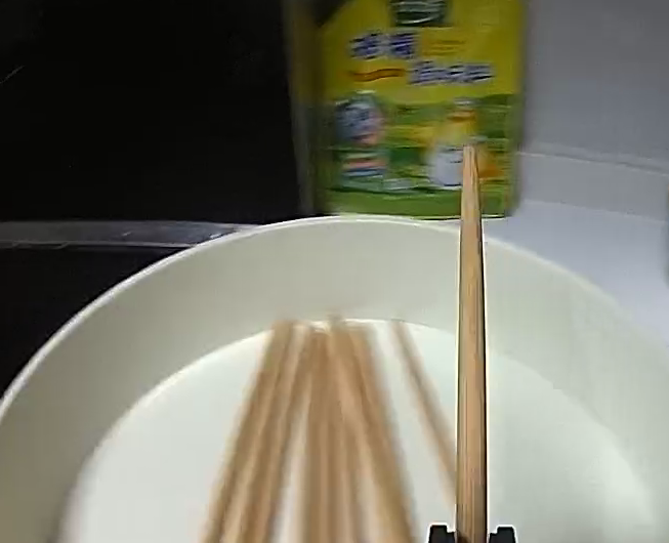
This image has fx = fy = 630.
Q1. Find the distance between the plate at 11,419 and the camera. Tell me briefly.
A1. Around 22.7 cm.

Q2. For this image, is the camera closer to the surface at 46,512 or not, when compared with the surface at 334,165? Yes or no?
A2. yes

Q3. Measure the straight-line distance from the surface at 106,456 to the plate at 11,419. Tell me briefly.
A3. Looks like 5.7 cm.

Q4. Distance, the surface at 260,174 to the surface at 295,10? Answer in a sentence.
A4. I get 10.5 cm.

